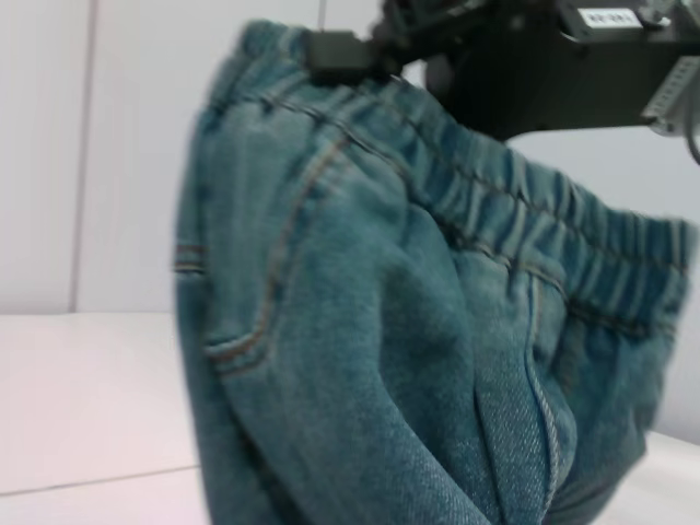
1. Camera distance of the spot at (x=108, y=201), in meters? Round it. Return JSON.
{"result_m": 0.96}
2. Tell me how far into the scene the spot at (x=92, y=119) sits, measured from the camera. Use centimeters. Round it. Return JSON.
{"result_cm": 93}
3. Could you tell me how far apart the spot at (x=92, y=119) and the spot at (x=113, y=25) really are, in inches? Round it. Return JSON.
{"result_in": 5}
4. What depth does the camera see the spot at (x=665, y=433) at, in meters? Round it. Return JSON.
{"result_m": 0.70}
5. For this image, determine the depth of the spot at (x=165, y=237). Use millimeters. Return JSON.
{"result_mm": 1017}
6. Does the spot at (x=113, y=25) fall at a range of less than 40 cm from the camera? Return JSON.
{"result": false}
